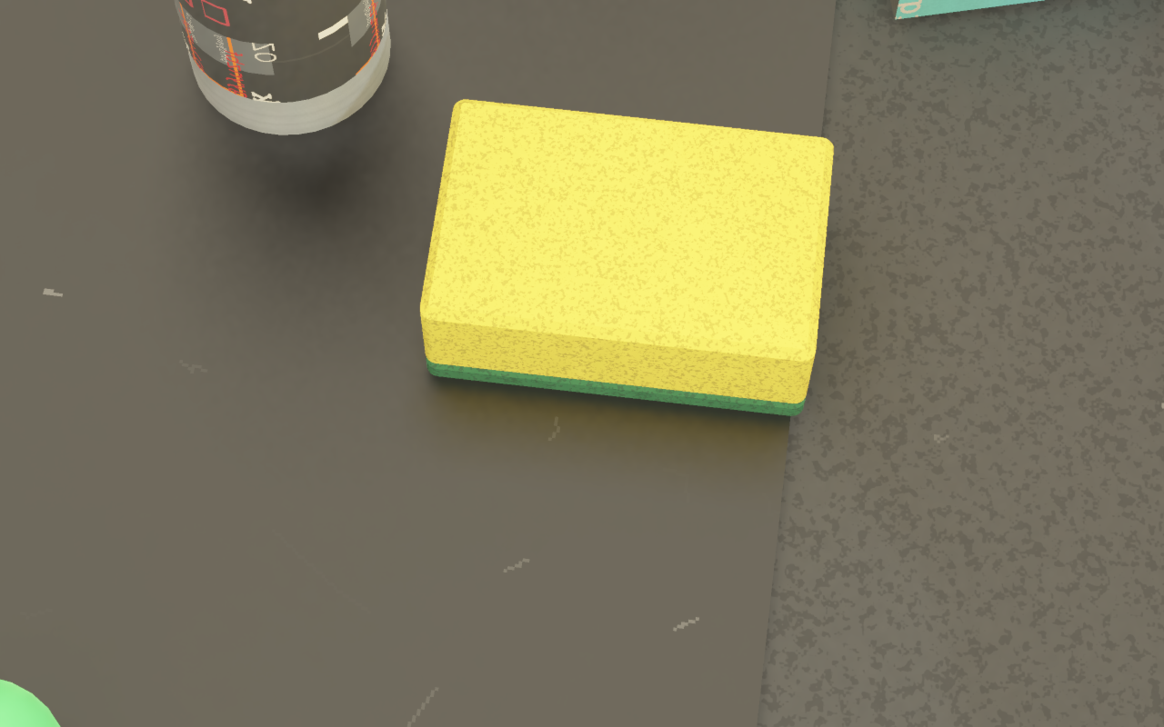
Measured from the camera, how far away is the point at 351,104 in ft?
1.902

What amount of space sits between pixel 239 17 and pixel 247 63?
19mm

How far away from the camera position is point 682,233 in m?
0.534

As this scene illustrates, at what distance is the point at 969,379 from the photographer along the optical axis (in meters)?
0.557

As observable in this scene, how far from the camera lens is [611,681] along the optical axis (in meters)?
0.524

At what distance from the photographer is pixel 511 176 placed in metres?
0.540

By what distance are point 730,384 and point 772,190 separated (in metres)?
0.044

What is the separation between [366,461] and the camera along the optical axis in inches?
21.48

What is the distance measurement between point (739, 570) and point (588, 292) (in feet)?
0.230

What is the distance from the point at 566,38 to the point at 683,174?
0.230 ft

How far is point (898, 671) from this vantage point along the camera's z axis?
52.7 centimetres

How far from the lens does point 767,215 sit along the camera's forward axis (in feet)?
1.758

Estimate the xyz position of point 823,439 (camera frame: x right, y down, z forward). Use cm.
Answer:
(5.5, 1.7, 55.0)

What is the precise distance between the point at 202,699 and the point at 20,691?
0.147ft

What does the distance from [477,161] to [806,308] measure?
81mm

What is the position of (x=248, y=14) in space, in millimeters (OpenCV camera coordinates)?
(-74, -77, 534)

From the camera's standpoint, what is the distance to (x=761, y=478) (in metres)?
0.544

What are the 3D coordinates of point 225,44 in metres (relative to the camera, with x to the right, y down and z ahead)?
(-0.081, -0.073, 0.549)

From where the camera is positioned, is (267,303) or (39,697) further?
(267,303)
